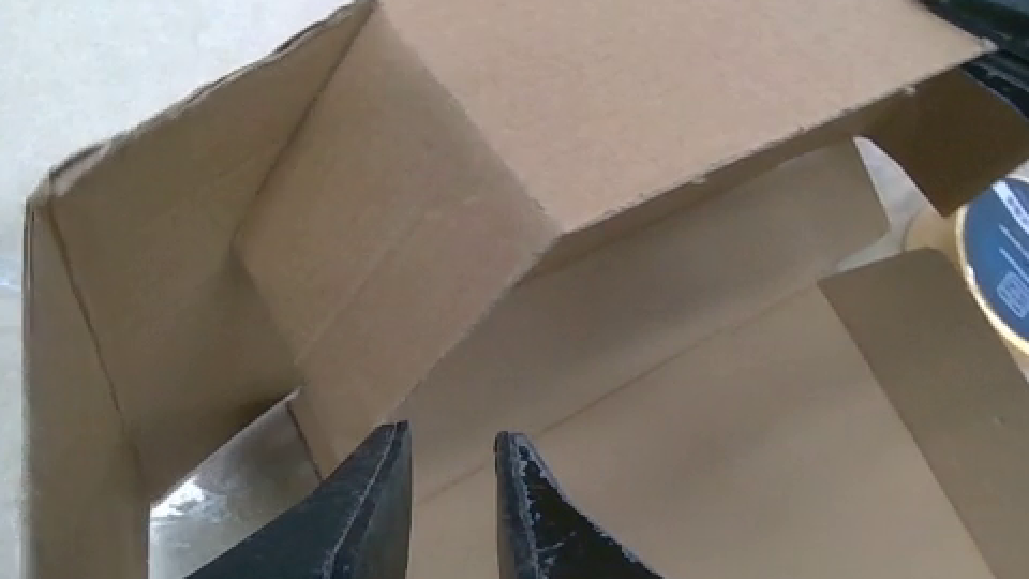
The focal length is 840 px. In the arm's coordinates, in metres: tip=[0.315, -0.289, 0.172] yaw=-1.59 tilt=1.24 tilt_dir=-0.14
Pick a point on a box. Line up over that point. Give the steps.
Box: at (530, 194)
Going straight down, the gripper lands at: (316, 545)
Error right in the picture ≈ 0.001 m
Error up in the picture ≈ 0.032 m
Picture right, in the arm's axes = (cos(yaw), sin(yaw)) = (cos(-1.59), sin(-1.59)) = (-0.019, -1.000)
Picture up, in the arm's axes = (-sin(yaw), cos(yaw)) = (1.000, -0.019)
Move = error right · picture right + error up · picture up = 0.001 · (-0.019, -1.000) + 0.032 · (1.000, -0.019) = (0.032, -0.002) m
New position = tip + move = (0.315, -0.289) + (0.032, -0.002) = (0.347, -0.291) m
Distance to move = √(0.032² + (-0.002)²) = 0.032 m
Lined up before the move (within 0.02 m)? 0.032 ≥ 0.02, so no
